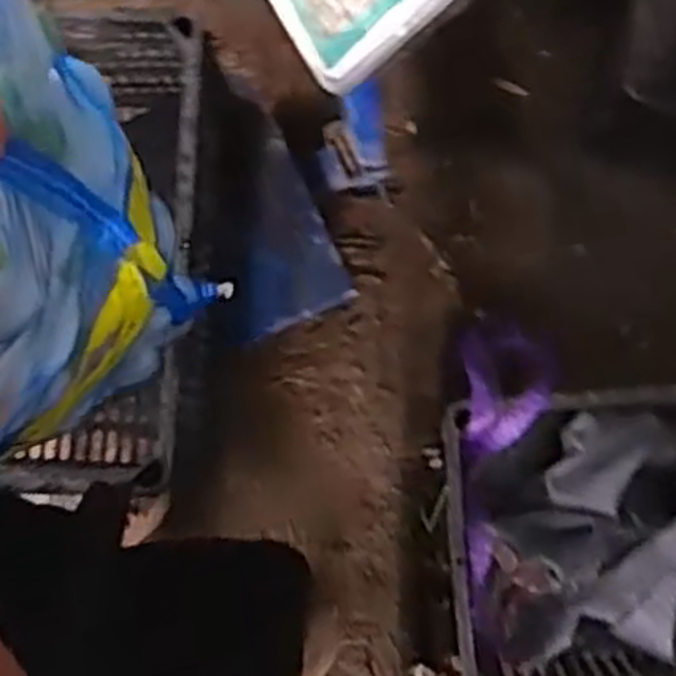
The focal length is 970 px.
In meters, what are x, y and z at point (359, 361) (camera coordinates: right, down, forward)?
(0.023, 0.021, 1.151)

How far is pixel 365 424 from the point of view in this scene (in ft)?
3.794

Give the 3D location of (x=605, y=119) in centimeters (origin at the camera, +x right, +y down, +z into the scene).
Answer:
(36.2, -30.1, 130.7)

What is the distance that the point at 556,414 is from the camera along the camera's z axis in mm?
1121

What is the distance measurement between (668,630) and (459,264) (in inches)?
18.02

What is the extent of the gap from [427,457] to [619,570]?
0.930 feet

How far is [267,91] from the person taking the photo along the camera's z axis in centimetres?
114.7

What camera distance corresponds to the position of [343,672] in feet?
3.734

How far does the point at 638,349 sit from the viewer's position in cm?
123.3

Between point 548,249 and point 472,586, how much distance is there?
1.459 ft

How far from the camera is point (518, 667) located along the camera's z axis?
111.0cm

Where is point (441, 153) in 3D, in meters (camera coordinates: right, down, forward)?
(0.135, -0.246, 1.254)

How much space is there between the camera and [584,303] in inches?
49.76

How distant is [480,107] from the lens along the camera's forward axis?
1.279 m

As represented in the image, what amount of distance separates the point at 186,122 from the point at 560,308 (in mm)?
598

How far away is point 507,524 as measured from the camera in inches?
44.19

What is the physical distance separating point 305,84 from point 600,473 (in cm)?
55.9
